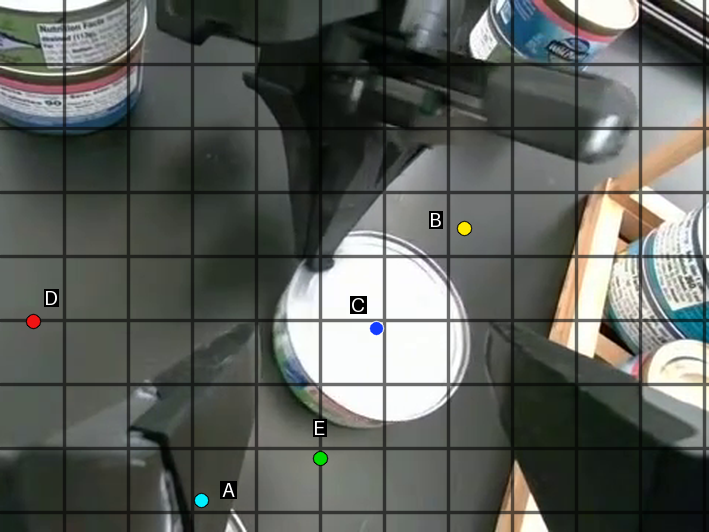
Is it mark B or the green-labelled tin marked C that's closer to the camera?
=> the green-labelled tin marked C
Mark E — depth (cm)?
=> 21.4 centimeters
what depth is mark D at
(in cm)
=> 19.2 centimeters
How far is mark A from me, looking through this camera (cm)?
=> 7.2 centimeters
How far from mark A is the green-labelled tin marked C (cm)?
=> 14.7 centimeters
